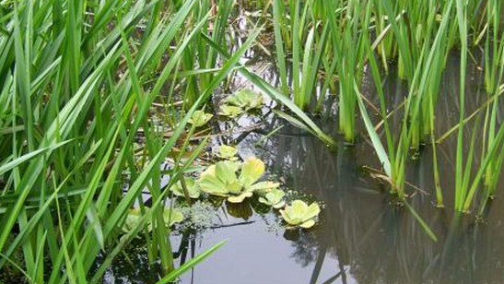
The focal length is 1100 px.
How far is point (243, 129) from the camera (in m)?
2.965
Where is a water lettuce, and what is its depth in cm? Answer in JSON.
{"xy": [235, 180], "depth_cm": 256.1}
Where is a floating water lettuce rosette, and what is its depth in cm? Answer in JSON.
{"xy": [300, 214], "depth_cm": 246.2}
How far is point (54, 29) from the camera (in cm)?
222.3
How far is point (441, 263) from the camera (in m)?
2.369
